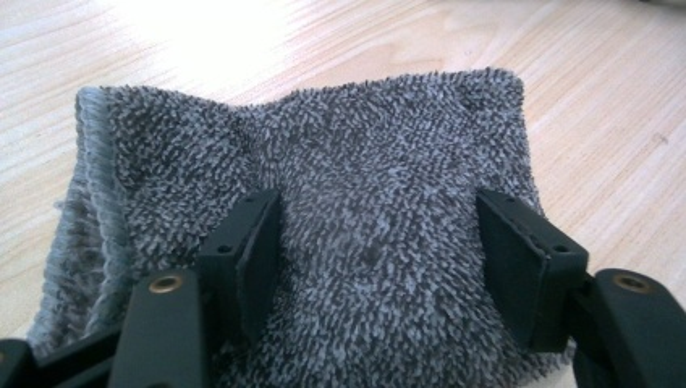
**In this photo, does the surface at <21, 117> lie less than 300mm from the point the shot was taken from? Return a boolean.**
true

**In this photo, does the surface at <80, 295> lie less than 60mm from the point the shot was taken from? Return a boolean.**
false

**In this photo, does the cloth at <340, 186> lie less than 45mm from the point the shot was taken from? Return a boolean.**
false

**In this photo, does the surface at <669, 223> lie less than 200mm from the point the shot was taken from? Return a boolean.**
true

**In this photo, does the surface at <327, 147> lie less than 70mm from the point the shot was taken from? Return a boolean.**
false

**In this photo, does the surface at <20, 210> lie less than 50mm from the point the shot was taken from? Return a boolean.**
false

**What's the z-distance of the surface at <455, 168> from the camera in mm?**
101mm

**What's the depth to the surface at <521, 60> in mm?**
162mm

